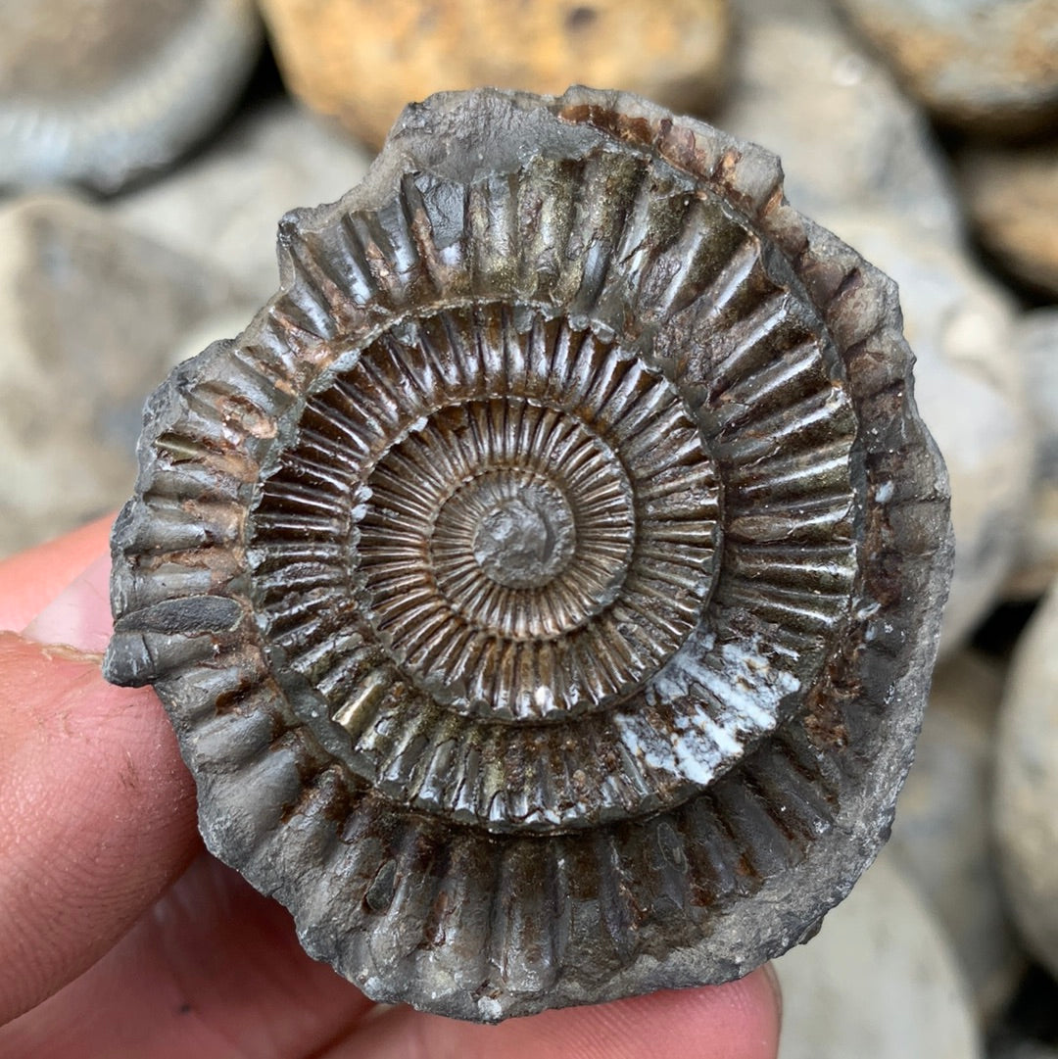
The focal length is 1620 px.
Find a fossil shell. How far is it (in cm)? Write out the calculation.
Position in the image: (545, 559)
Opposite edges: (487, 1017), (601, 95)
Size in pixels = sqrt((601 - 487)**2 + (1017 - 95)**2) = 929 px
True size ~ 6.2 cm
Distance = focal length * true size / size in pixels = 1620 * 6.2 / 929 = 10.8 cm
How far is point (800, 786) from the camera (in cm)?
11.3
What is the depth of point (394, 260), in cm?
10.9
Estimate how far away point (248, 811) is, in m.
0.109
